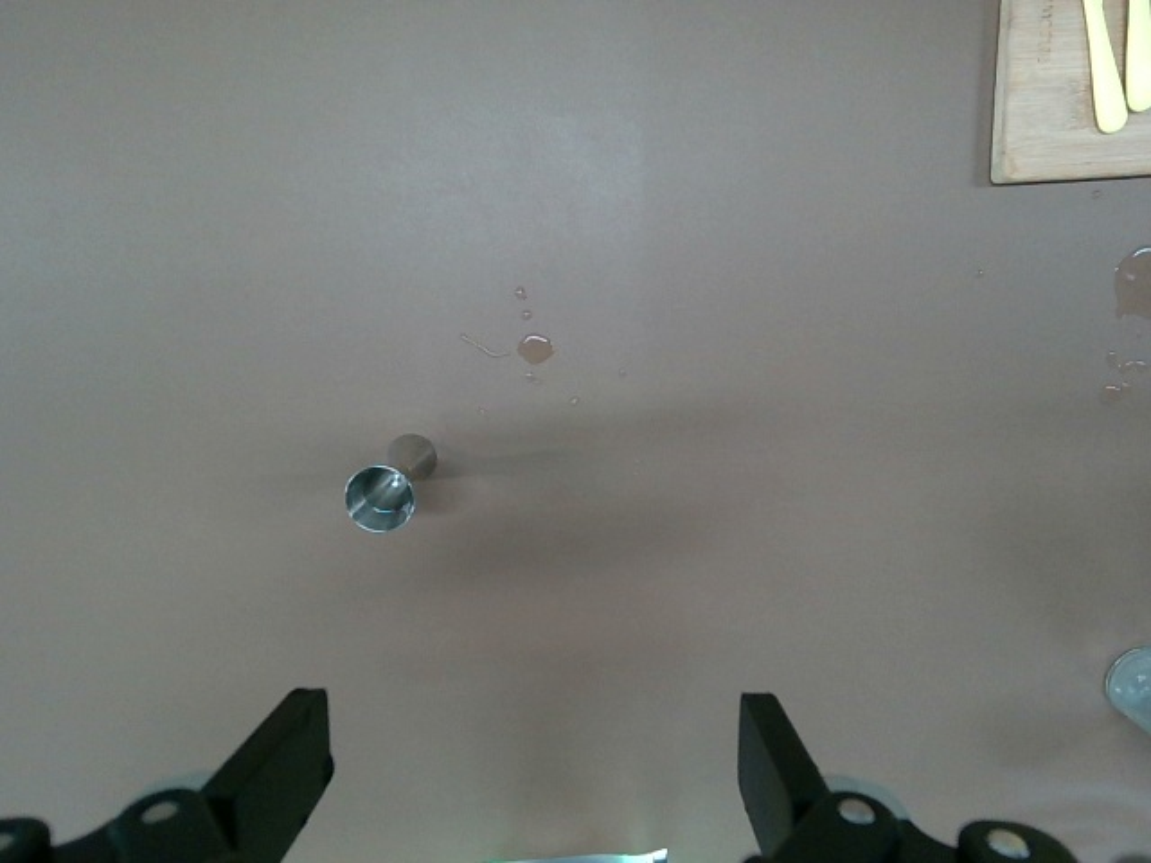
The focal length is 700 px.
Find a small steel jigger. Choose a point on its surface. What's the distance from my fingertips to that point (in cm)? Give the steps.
Where the fingertips would meet: pixel (537, 702), depth ≈ 16.4 cm
Small steel jigger: pixel (378, 495), depth ≈ 49.5 cm
Forward = object depth − fingertip depth = 49.5 − 16.4 = 33.1 cm
Right of the fingertips ≈ -13.4 cm
Down from the fingertips ≈ -2.2 cm
Straight-line distance = √(forward² + right² + down²) = √(33.1² + (-13.4)² + (-2.2)²) = 35.8 cm
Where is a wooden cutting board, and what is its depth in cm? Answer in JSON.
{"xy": [1045, 139], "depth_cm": 53.4}
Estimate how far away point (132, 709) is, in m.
0.627
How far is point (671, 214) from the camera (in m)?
0.550
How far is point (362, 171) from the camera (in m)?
0.529
